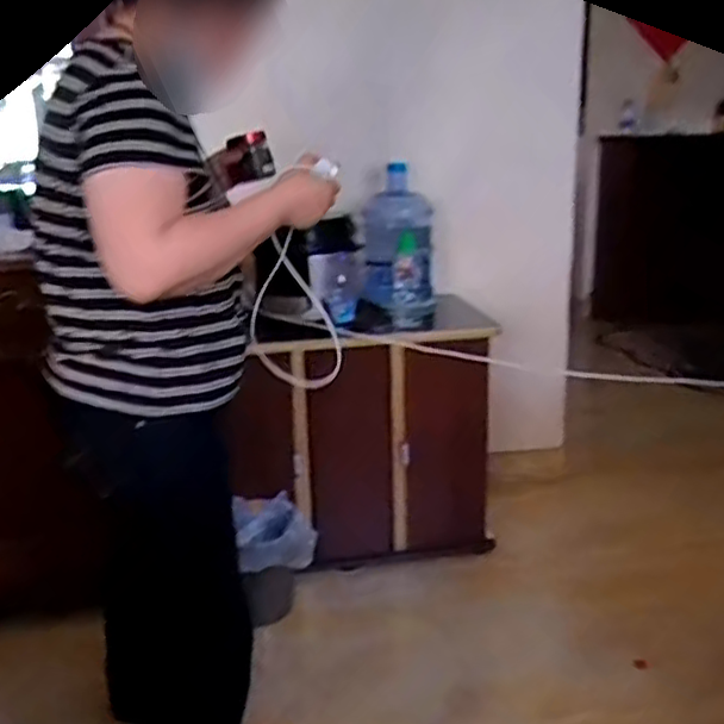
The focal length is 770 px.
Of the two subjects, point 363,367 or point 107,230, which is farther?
point 363,367

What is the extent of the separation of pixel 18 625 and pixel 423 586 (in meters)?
0.955

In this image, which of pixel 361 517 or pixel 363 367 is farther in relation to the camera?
pixel 361 517

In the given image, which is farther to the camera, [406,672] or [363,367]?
[363,367]

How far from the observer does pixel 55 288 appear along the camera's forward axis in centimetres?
100.6

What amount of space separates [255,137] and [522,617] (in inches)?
53.19

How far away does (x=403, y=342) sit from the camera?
1673 mm

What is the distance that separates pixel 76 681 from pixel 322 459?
0.732 m

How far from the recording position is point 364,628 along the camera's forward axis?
188.4 cm

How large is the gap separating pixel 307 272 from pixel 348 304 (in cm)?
13.7

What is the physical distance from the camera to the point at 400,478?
6.213 ft

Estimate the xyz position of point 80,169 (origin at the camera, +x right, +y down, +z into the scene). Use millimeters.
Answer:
(-333, -227, 905)

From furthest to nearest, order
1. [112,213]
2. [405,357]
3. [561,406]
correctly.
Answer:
1. [561,406]
2. [405,357]
3. [112,213]

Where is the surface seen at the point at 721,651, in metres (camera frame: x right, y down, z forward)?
(0.753, 0.608, 1.607)

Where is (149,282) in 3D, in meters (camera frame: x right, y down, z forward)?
(-0.245, -0.091, 0.883)

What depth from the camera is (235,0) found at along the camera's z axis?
3.274 ft

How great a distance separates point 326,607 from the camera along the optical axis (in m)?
1.868

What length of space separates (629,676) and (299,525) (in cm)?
77.6

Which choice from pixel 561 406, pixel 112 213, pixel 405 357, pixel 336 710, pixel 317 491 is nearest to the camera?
pixel 112 213

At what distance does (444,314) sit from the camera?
195.4cm

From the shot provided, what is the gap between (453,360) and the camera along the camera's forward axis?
1653 mm

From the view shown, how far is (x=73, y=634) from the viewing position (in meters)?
1.725

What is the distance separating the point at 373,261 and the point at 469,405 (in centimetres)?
40.7
